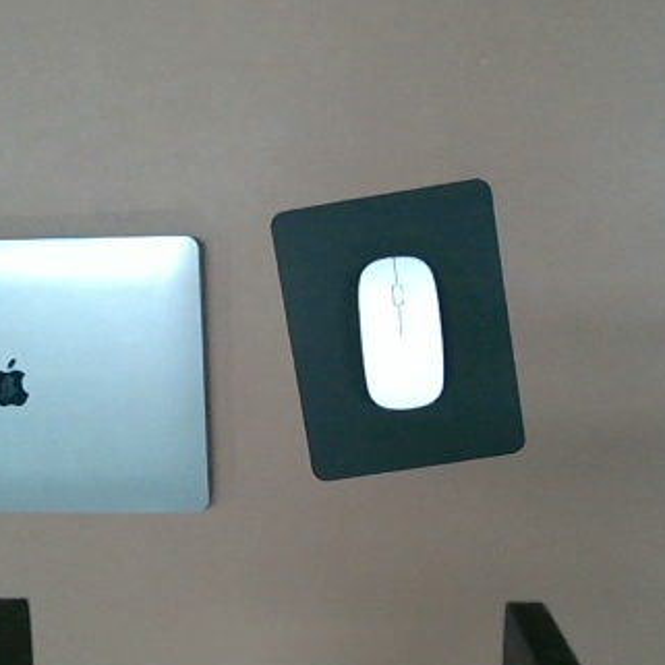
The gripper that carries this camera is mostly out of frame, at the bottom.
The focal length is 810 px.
end effector lateral offset to the mouse at <402, 332> (centimeters): right: 7.1
tool-frame up/down offset to the mouse at <402, 332> (centimeters): up: 3.1
